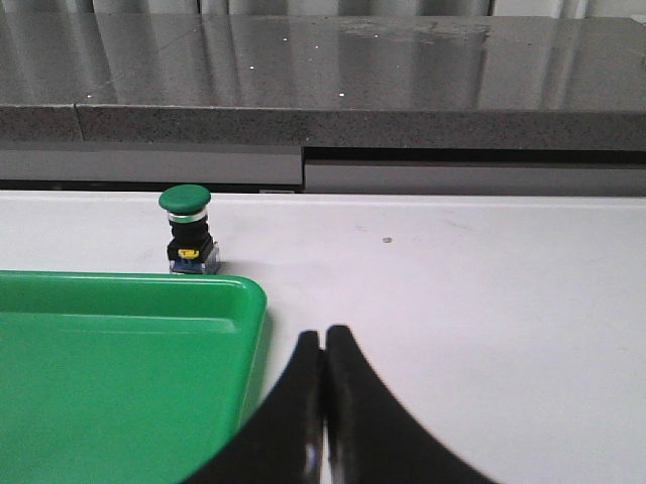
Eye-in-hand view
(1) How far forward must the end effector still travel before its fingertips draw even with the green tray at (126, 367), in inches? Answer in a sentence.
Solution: The axial distance from the jaws to the green tray at (126, 367) is 7.0 inches.
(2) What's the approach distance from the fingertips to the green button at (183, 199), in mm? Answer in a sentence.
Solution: Counting only the direction the gripper points, the green button at (183, 199) is ahead of the jaw tips by 257 millimetres.
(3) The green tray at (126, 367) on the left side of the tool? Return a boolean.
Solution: true
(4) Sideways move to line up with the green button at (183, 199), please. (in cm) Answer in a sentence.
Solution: The side offset from the fingertips to the green button at (183, 199) works out to 10.7 centimetres left.
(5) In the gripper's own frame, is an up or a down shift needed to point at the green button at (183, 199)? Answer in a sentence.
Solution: To aim directly at the green button at (183, 199), the end effector must shift, in its own frame, down.
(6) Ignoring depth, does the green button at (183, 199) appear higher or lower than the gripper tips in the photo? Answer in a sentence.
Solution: In the photo, the green button at (183, 199) appears higher than the gripper tips.
